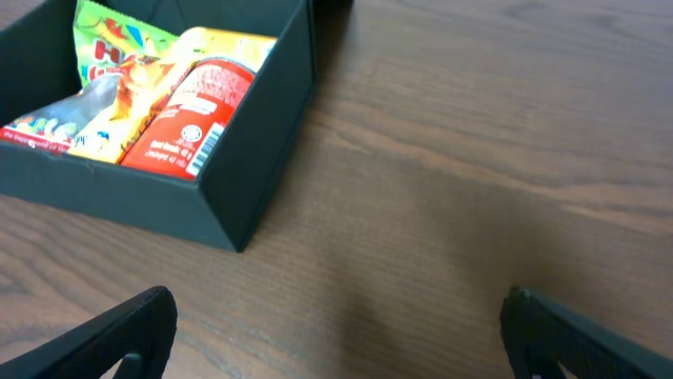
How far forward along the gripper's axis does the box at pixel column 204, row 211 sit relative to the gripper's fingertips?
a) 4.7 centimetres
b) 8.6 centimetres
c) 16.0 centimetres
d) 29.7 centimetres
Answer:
b
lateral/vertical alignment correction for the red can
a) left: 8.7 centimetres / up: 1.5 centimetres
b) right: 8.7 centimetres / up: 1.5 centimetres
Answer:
a
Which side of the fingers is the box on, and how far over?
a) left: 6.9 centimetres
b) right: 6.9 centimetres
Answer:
a
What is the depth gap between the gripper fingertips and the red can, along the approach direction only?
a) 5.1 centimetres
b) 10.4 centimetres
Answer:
b
